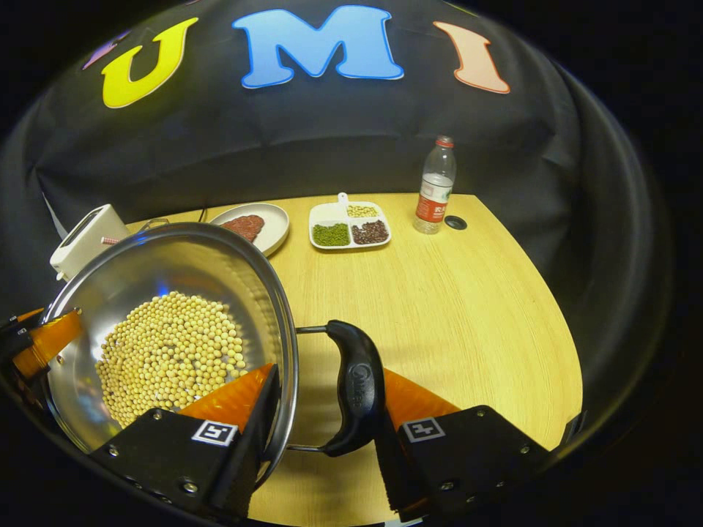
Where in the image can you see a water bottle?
(434, 187)

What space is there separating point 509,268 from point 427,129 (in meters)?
0.398

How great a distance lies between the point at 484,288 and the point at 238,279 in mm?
386

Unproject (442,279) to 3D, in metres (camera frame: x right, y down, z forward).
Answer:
(0.160, 0.030, 0.387)

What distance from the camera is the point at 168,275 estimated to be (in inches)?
7.04

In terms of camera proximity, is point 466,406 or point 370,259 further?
point 370,259

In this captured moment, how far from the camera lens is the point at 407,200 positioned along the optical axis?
0.591 meters

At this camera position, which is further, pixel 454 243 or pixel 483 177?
pixel 483 177

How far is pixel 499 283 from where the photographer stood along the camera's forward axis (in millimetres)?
379

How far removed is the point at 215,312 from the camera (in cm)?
17.7

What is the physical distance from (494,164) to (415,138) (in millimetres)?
260

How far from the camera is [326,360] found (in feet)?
0.897

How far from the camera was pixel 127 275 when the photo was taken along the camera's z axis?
155 mm

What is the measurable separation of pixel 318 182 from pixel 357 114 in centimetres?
22.4

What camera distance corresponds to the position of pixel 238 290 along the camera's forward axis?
0.564 ft

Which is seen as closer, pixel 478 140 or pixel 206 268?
pixel 206 268

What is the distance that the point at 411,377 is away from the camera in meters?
0.260

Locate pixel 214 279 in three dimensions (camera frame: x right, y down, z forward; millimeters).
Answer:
(-118, 15, 178)
